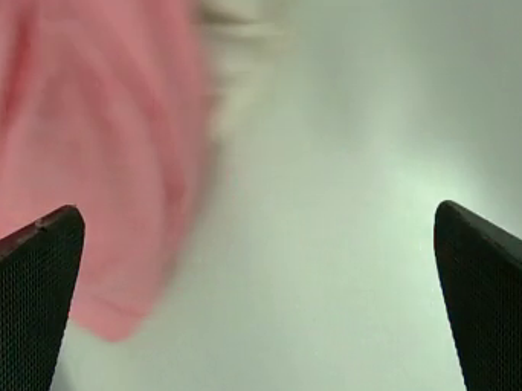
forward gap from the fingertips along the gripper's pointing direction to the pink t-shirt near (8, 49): 12.7 centimeters.
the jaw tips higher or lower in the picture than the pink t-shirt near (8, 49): Lower.
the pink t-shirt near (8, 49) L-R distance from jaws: 11.3 centimeters left.
